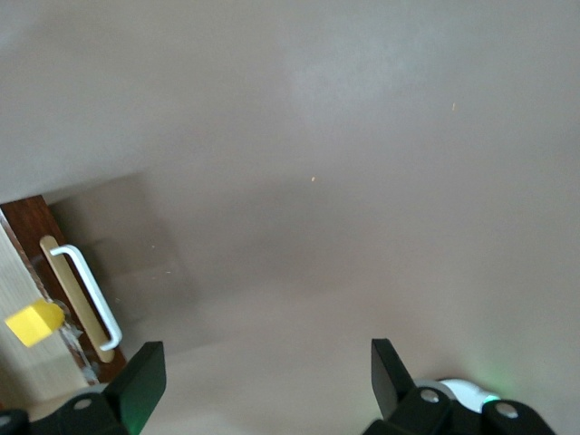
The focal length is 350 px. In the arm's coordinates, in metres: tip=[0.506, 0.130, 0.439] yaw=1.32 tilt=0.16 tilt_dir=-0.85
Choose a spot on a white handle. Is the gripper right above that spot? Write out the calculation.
White handle: pixel (69, 249)
Where the gripper would land: (306, 190)
Offset right in the picture ≈ -0.325 m
Offset up in the picture ≈ -0.058 m
Picture right, in the arm's axes = (cos(yaw), sin(yaw)) = (cos(1.32), sin(1.32)) = (0.248, 0.969)
Picture up, in the arm's axes = (-sin(yaw), cos(yaw)) = (-0.969, 0.248)
Move = offset right × picture right + offset up × picture up = -0.325 × (0.248, 0.969) + (-0.058) × (-0.969, 0.248) = (-0.024, -0.329) m
New position = tip + move = (0.506, 0.130) + (-0.024, -0.329) = (0.482, -0.199) m
Distance to move = √((-0.024)² + (-0.329)²) = 0.330 m
Lined up (within 0.02 m)? 0.330 ≥ 0.02, so no
